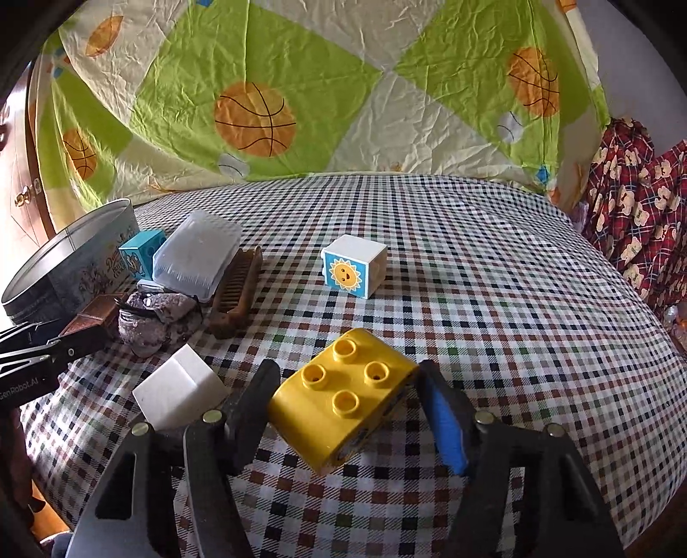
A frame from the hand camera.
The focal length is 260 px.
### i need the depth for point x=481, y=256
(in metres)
Around 0.241 metres.

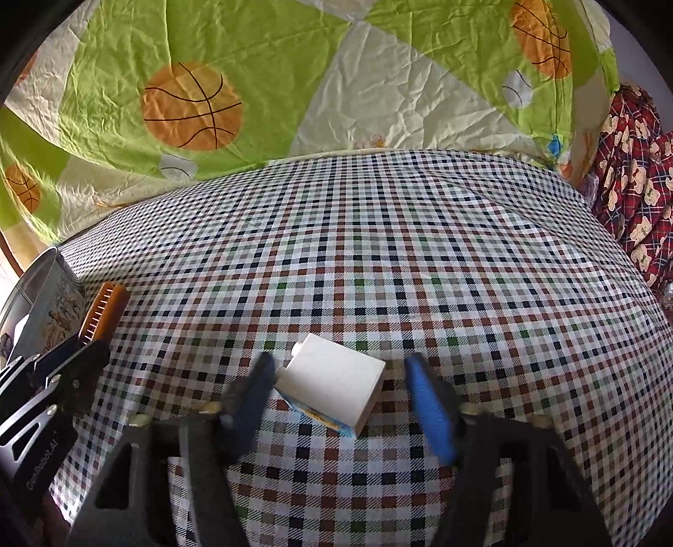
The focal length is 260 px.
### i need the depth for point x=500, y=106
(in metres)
Around 0.258 metres.

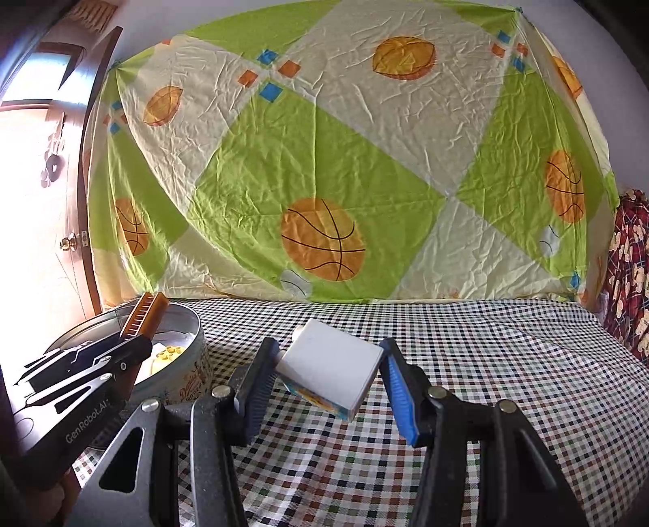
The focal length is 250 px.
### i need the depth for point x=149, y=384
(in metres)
Around 0.159 metres.

